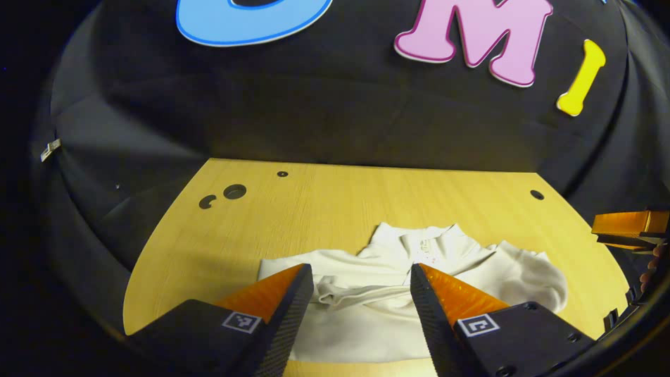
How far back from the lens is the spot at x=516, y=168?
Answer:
558 mm
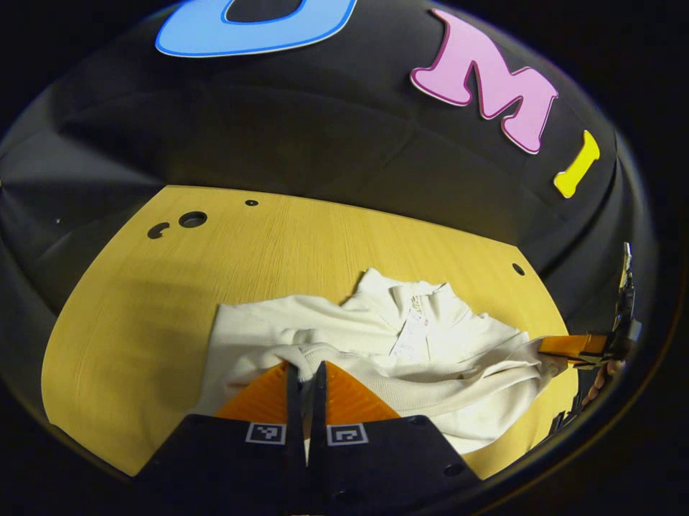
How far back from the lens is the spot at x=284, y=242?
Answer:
380 mm
